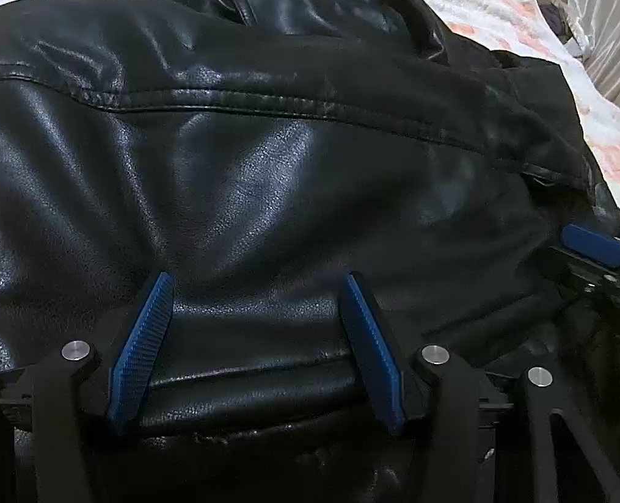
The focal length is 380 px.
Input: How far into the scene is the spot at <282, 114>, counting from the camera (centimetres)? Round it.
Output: 12 centimetres.
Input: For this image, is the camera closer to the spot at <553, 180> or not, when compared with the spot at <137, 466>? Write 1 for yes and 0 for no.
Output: 0
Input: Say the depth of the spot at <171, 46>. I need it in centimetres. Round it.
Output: 11 centimetres.
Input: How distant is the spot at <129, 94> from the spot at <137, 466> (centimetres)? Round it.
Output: 11 centimetres.
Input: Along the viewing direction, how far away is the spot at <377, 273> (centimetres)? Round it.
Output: 13 centimetres.
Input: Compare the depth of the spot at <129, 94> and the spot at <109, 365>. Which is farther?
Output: The spot at <129, 94>.
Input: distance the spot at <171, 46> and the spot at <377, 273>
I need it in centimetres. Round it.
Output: 11 centimetres.
